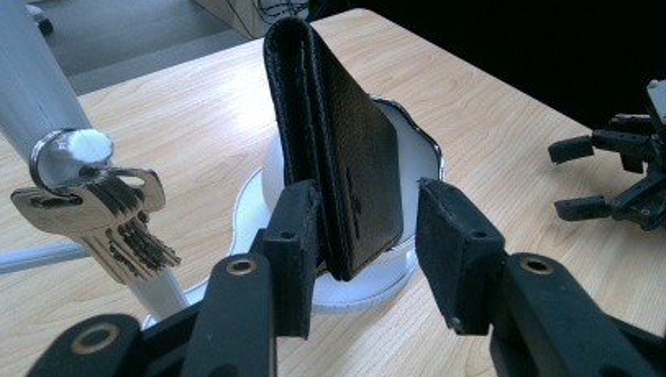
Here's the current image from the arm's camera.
Q1. Tell me the distance from the viewpoint to the white scalloped dish near (428, 159). Report lengths in meters. Round it. Reply in plain English.
A1. Approximately 0.28 meters.

Q2. What's the camera's distance to the white post near (25, 82)? Report lengths in meters. Round it. Reply in plain English.
A2. Its depth is about 0.09 meters.

Q3. Would you say the spot at pixel (394, 79) sits under 0.9 meters away from the camera? (yes/no)
A3. yes

Q4. camera to the spot at pixel (95, 271) distance pls
Report lengths in meters. Round it. Reply in plain English.
A4. Its depth is about 0.27 meters.

Q5. Relative to the spot at pixel (209, 122), how far back does the spot at pixel (187, 58) sit? Report lengths in meters. Round it. Reply in plain English.
A5. That's about 1.06 meters.

